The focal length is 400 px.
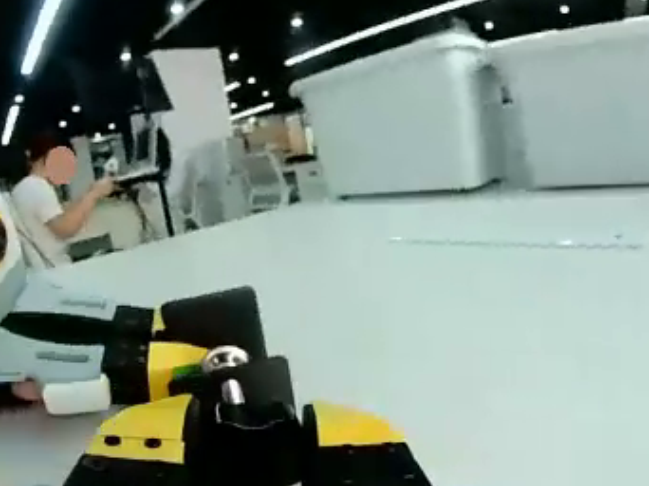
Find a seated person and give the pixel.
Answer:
[57,207]

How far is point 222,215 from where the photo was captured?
11.934ft

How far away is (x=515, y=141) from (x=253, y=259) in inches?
18.67

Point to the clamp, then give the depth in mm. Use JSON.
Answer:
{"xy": [234, 416], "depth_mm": 105}

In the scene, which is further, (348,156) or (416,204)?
(348,156)

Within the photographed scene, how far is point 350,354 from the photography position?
226 millimetres

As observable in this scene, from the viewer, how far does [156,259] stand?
0.553m

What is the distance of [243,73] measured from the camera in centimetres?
478.8

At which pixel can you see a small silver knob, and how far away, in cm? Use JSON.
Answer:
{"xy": [226, 361], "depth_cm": 16.3}

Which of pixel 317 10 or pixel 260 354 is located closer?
pixel 260 354

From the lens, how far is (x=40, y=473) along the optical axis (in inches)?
4.77

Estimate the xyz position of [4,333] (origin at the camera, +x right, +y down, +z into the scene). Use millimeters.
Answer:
(-147, 47, 141)

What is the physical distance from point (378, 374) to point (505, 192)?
22.00 inches

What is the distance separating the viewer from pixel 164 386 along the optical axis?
16.3 cm

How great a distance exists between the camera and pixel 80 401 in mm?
143

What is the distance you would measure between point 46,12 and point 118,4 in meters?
0.979

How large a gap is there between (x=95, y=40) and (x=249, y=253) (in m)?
4.690

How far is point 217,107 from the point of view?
14.819 feet

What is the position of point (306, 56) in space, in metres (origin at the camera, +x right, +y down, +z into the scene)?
(-0.175, -2.433, 4.840)

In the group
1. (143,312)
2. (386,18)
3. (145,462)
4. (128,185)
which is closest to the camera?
(145,462)
